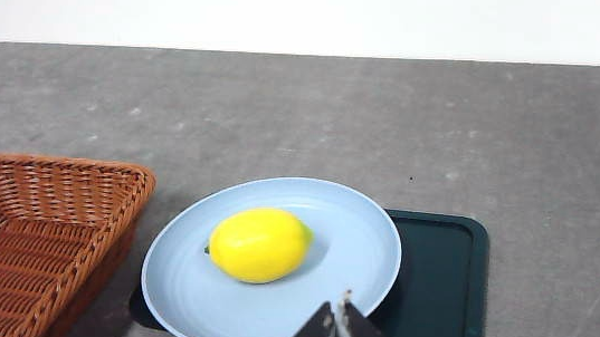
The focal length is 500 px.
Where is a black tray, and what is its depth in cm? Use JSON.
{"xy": [439, 288], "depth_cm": 38.9}
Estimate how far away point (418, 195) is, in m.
0.488
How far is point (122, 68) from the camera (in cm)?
76.8
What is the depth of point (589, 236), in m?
0.430
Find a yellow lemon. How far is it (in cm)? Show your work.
Pixel: (258, 244)
Endpoints: (229, 274), (290, 213)
Size in pixels = √((290 - 229)² + (274 - 213)²) = 86 px
Actual size ≈ 6.5 cm
Depth = focal length · actual size / size in pixels = 500 · 6.5 / 86 = 37.8 cm
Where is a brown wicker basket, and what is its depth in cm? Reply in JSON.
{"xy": [37, 232], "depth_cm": 46.2}
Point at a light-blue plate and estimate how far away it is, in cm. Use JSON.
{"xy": [355, 244], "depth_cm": 41.9}
